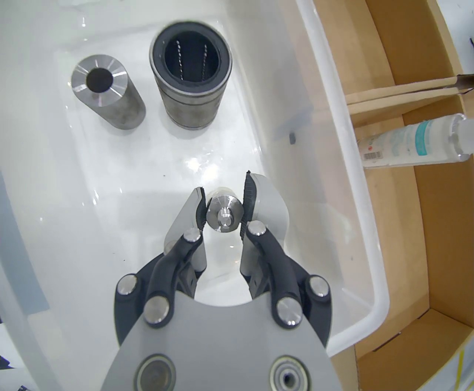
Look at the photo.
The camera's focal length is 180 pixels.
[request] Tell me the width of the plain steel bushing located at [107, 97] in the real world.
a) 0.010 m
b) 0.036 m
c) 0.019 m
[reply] b
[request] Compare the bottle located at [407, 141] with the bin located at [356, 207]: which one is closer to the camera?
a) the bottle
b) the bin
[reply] b
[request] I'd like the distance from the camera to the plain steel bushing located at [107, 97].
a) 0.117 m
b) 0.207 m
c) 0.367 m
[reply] a
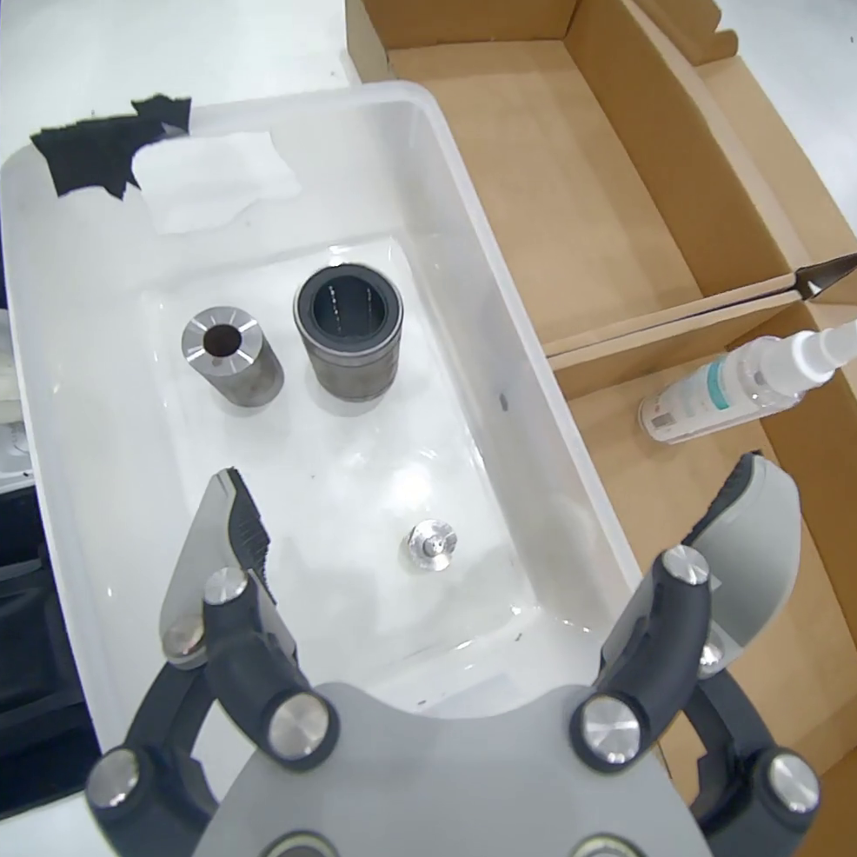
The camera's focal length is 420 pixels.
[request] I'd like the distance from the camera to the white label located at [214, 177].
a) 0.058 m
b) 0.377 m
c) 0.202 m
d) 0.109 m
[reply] c
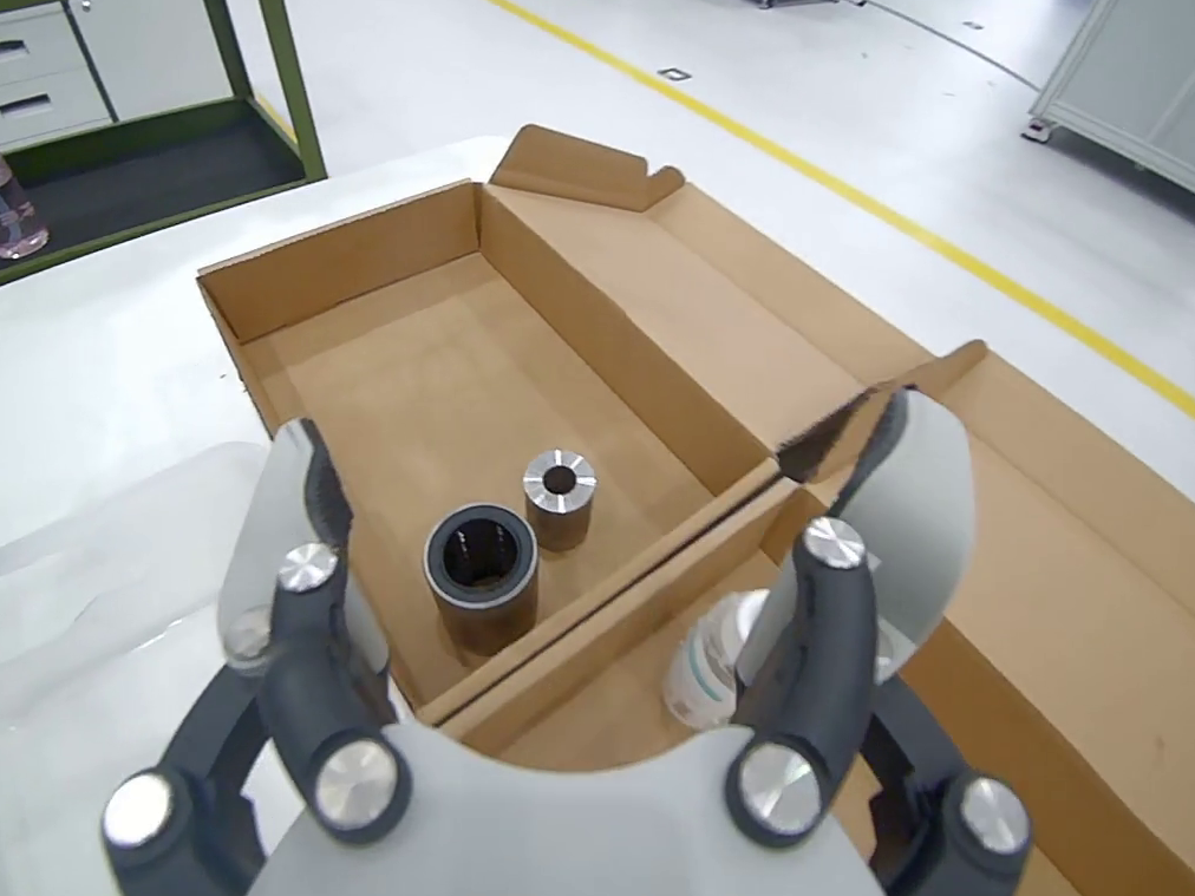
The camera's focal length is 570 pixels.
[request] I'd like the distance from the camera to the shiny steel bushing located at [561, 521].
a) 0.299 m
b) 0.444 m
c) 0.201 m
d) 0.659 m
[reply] a
